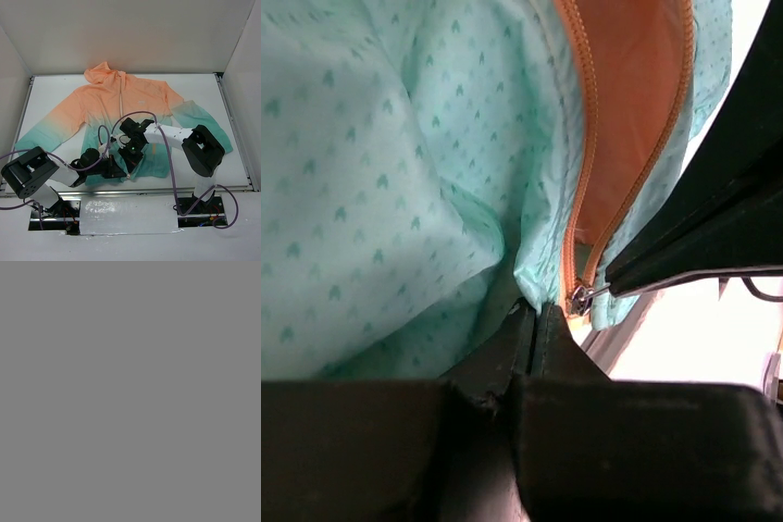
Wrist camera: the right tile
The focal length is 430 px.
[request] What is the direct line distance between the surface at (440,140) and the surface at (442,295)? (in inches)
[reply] 1.7
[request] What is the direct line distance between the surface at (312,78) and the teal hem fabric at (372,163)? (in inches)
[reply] 0.7
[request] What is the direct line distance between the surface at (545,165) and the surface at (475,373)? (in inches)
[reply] 2.9
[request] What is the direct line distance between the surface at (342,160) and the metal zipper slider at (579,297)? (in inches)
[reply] 3.8
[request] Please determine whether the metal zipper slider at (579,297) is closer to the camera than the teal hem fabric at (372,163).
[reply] Nope
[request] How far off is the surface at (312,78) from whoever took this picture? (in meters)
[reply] 0.085
